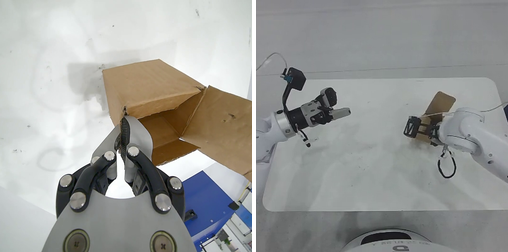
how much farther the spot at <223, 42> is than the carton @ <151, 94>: 0.092 m
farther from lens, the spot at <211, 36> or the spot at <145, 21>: the spot at <211, 36>
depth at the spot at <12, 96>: 0.144 m
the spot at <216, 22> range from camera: 0.171 m
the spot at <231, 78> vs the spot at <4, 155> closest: the spot at <4, 155>
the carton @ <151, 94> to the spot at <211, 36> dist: 0.194 m
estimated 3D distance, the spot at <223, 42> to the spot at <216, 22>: 0.040 m
